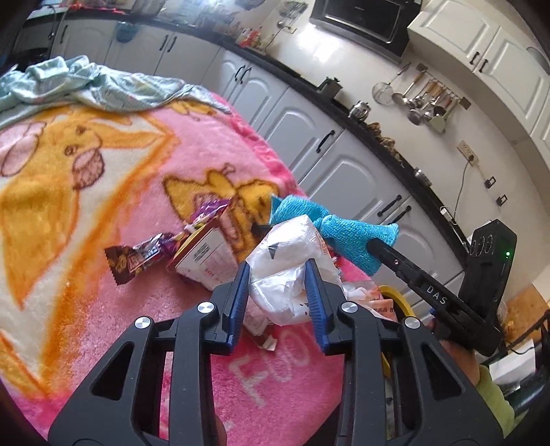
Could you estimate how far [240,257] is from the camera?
24.3cm

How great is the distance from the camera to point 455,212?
95.9 centimetres

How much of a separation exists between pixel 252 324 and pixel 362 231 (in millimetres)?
148

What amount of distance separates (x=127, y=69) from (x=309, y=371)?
1699 mm

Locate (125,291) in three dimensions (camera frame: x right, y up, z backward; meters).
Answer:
(-0.127, -0.062, -0.139)

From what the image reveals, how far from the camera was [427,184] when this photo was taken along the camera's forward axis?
0.962 metres

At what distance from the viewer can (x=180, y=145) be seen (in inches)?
12.40

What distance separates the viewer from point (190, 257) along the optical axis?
0.152 meters

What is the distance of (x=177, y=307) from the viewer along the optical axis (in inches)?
6.28

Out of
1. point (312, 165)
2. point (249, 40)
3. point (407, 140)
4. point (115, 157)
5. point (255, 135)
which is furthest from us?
point (249, 40)

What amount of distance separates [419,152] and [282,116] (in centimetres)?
88.0

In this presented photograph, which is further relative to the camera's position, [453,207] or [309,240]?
[453,207]

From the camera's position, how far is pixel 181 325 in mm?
65

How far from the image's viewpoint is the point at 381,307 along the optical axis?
0.174m

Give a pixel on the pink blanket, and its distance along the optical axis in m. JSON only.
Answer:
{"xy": [206, 164], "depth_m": 0.321}

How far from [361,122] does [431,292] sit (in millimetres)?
1210

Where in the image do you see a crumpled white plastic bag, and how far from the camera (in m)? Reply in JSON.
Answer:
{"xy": [289, 260], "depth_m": 0.117}

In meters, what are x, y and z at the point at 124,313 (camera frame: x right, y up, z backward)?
(-0.121, -0.077, -0.126)

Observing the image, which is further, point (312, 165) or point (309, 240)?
point (312, 165)
